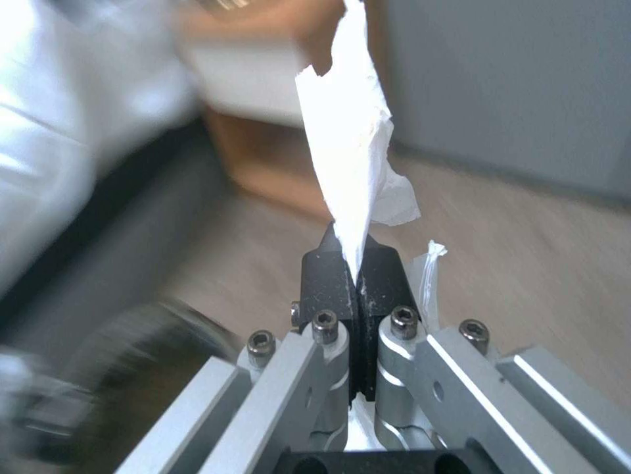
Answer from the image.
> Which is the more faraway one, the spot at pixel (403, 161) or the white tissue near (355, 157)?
The spot at pixel (403, 161).
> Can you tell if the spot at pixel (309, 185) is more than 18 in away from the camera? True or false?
True.
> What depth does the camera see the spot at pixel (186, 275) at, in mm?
~573 mm.
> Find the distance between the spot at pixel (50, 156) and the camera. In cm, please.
~49 cm.
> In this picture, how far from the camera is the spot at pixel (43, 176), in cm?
~49 cm.
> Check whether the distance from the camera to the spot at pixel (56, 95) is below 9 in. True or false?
False.
